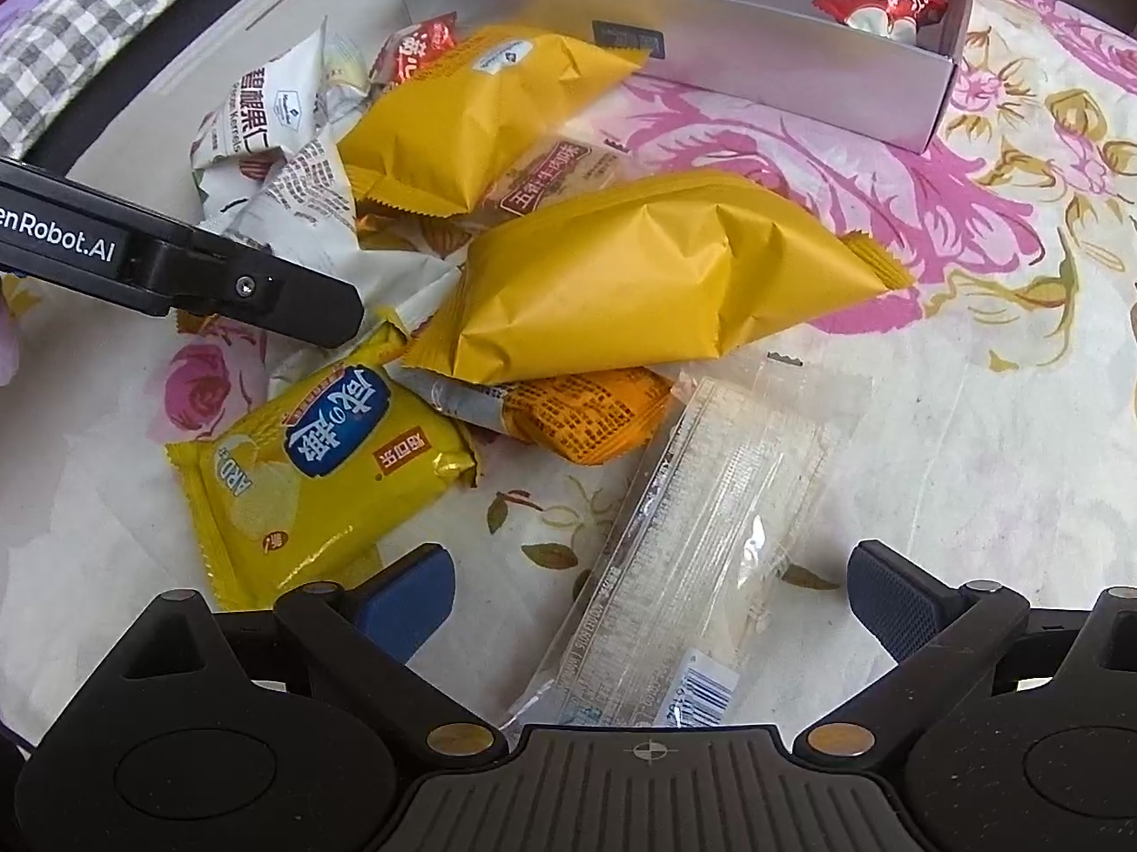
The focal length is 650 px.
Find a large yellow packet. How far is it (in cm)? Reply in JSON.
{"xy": [651, 271], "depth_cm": 15.2}
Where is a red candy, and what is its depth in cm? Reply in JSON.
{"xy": [882, 1], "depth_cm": 22.5}
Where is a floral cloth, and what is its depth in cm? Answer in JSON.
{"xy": [1129, 402], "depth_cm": 18.2}
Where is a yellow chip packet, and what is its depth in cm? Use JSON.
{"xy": [329, 463], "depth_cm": 15.9}
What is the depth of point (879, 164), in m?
0.227
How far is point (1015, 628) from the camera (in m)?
0.076
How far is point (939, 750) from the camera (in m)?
0.052
